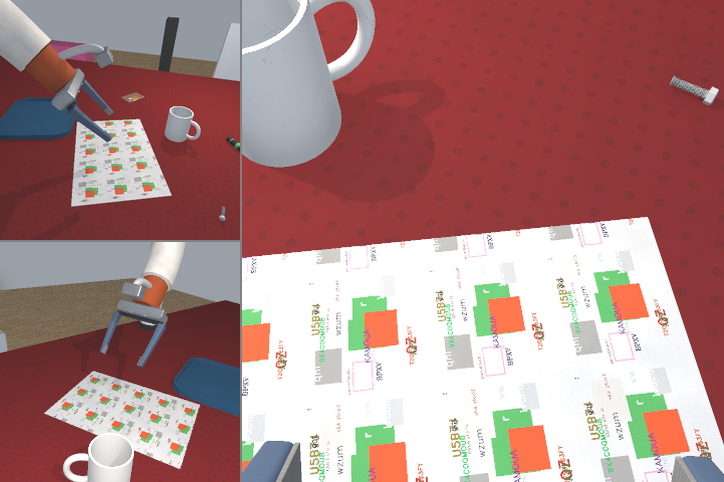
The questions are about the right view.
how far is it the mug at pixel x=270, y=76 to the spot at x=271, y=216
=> 78 mm or so.
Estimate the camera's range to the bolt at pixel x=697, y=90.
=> Approximately 325 mm.
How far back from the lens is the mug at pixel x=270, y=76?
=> Somewhere near 234 mm.
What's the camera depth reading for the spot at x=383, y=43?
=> That's 340 mm.
